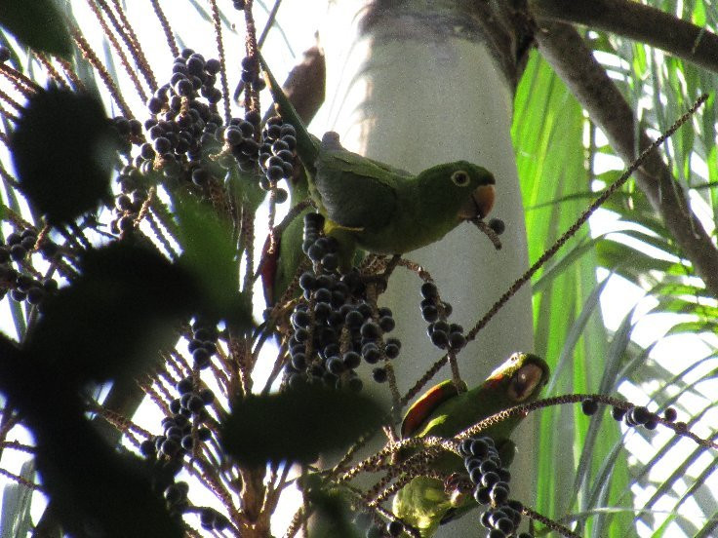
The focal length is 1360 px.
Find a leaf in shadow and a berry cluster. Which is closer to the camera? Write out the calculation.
Leaf in shadow: at (112, 314), depth ≈ 94.2 cm
Berry cluster: at (184, 430), depth ≈ 145.7 cm
Depths: 94.2 < 145.7
Closer: leaf in shadow
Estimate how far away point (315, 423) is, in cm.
99.9
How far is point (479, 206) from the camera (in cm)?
202.5
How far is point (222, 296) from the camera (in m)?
1.01
